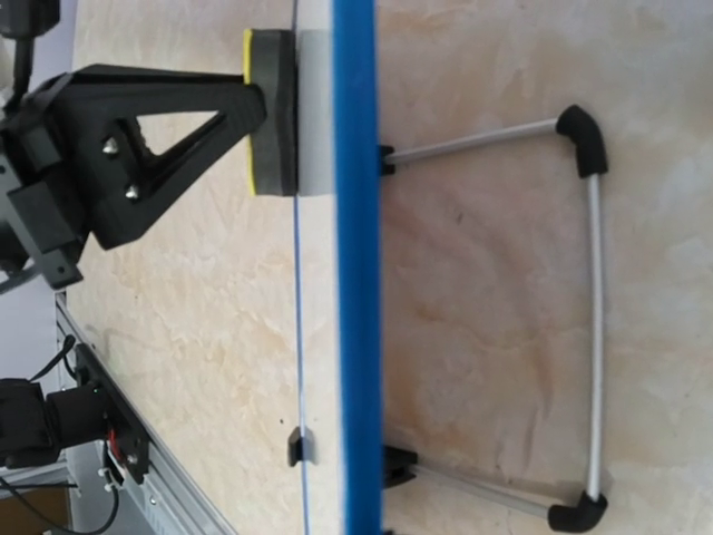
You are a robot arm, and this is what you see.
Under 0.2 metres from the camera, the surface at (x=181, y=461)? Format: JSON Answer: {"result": false}
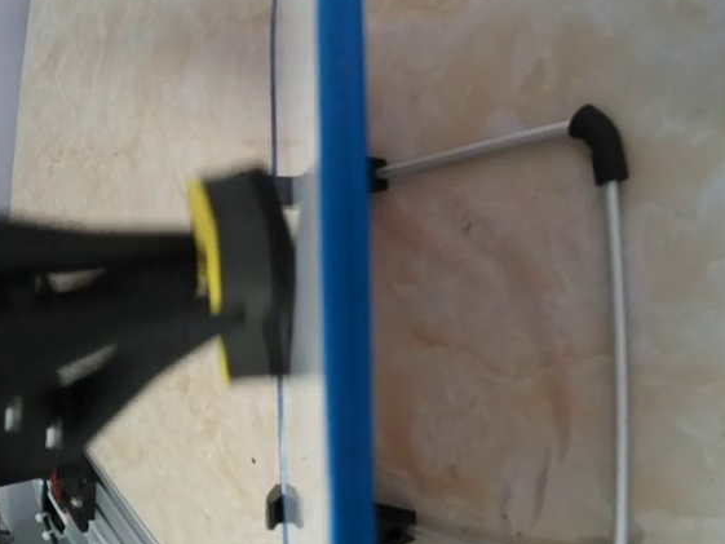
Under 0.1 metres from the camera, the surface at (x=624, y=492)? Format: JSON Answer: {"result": false}
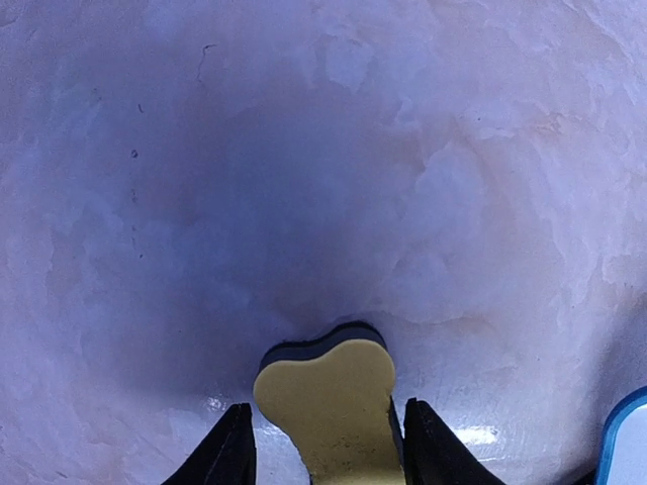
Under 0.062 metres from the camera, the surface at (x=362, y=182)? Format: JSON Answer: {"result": false}
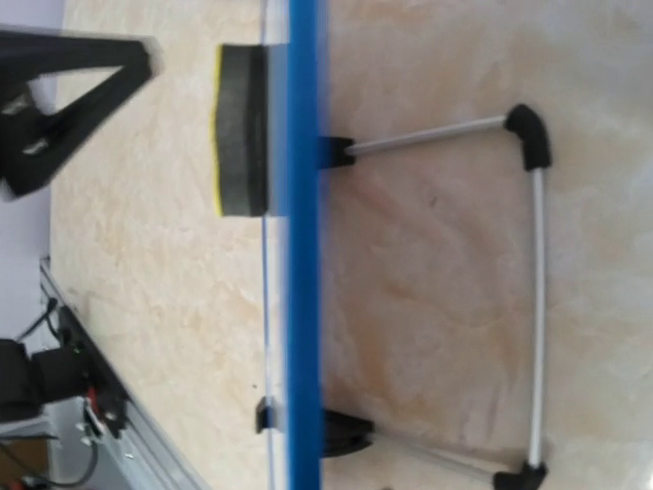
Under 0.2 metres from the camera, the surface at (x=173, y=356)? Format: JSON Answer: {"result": false}
